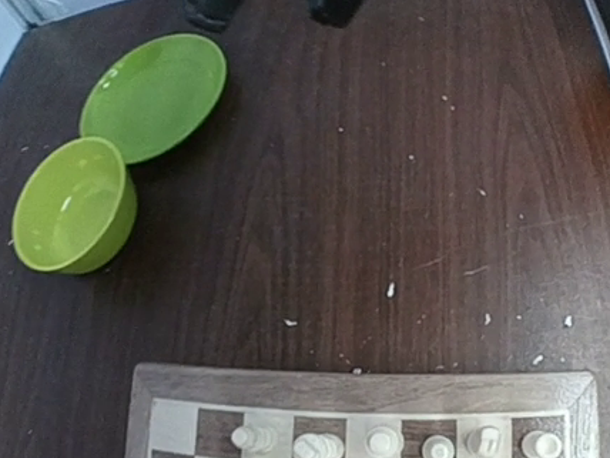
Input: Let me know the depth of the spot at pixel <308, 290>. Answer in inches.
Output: 12.5 in
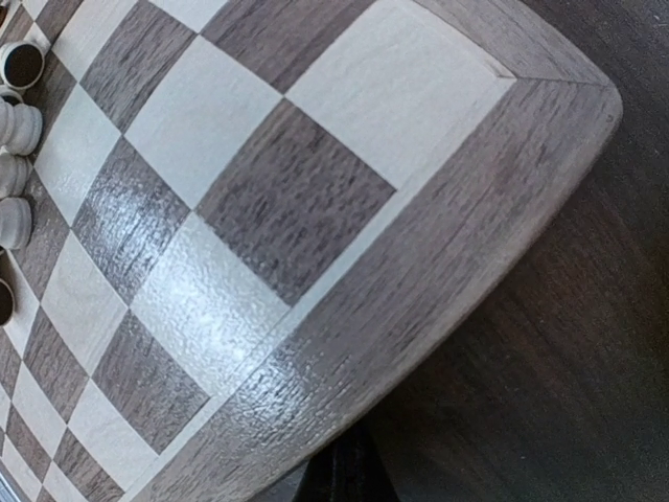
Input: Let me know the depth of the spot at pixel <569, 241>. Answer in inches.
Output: 3.2 in
